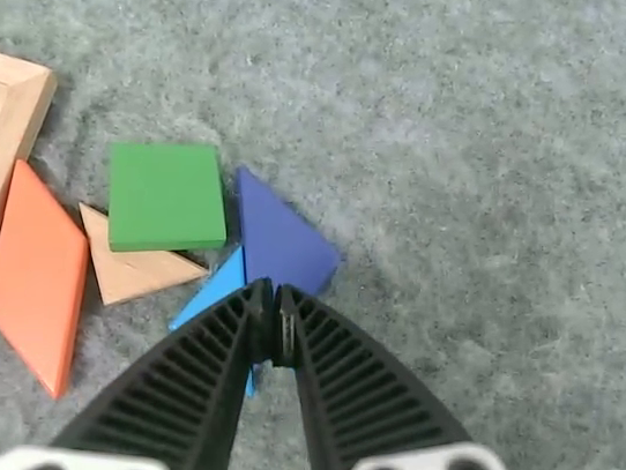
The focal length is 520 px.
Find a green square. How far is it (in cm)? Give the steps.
Pixel: (166, 202)
Edges: (110, 197), (222, 197)
Size in the image = 222 − 110 = 112 px
Physical size ≈ 3.4 cm
Depth = focal length × physical size / size in the image = 520 × 3.4 / 112 = 15.8 cm
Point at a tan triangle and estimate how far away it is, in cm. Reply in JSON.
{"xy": [128, 276], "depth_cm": 16.4}
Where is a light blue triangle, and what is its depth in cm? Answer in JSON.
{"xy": [228, 280], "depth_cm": 16.8}
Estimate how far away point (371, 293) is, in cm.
18.3
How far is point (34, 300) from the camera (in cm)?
15.5
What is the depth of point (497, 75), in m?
0.217
